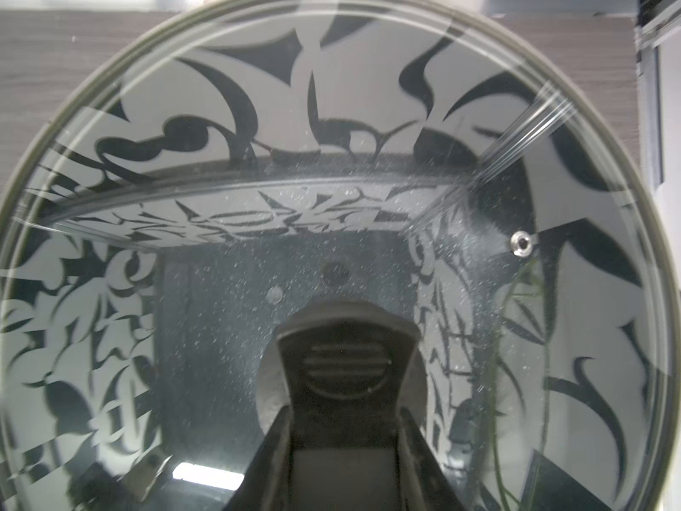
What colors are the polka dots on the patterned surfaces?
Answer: They aren't polka dots; they're dark leafy swirls on pale grey.
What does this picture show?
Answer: A round, clear lid with a small metal-ringed vent hole is seen from above over a square space with leafy-patterned sides, with dark gripper-like parts at the bottom edge.
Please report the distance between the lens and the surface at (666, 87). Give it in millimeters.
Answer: 240 mm
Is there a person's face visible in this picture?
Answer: No, there isn't.
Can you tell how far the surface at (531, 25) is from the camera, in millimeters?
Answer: 224 mm
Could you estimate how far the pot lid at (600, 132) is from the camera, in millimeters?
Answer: 96 mm
